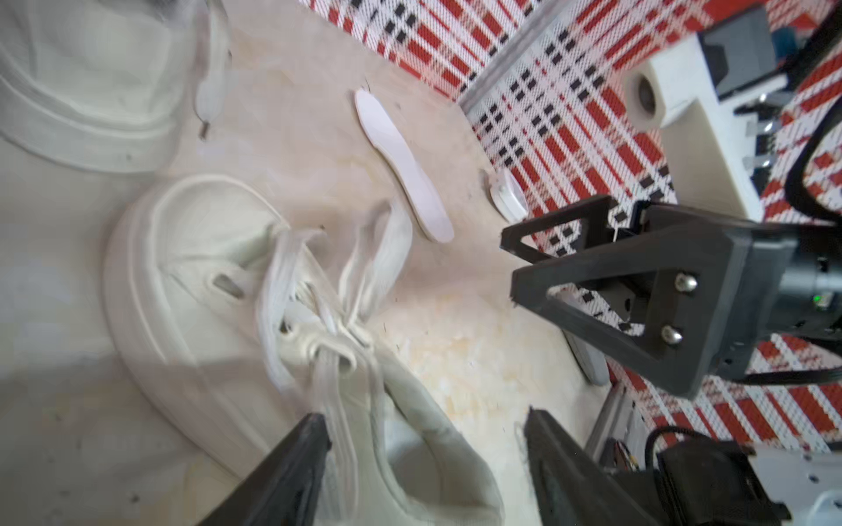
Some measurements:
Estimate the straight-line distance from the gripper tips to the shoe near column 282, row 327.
Distance is 0.082 metres.
